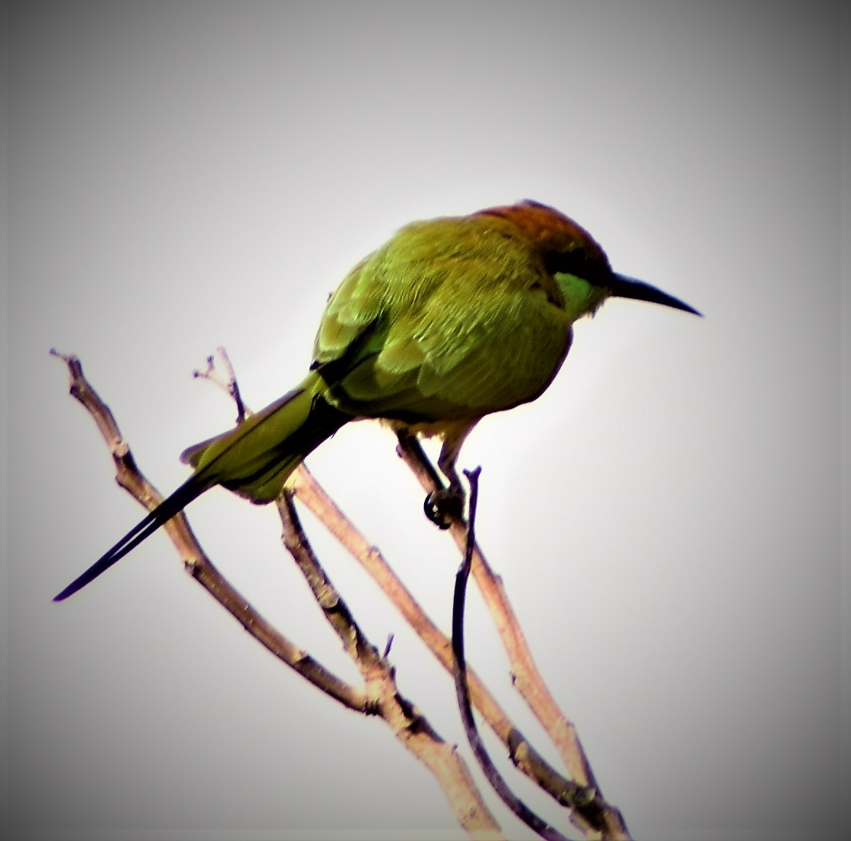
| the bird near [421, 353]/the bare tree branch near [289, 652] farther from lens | the bird |
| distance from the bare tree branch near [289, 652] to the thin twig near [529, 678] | 6.6 centimeters |
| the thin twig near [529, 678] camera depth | 36.2 centimeters |
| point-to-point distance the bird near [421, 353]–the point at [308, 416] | 4.9 centimeters |
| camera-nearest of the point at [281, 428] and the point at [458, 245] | the point at [281, 428] |
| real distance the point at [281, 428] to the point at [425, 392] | 5.8 centimeters |
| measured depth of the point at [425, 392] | 42.8 centimeters |
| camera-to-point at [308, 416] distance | 39.7 centimeters |
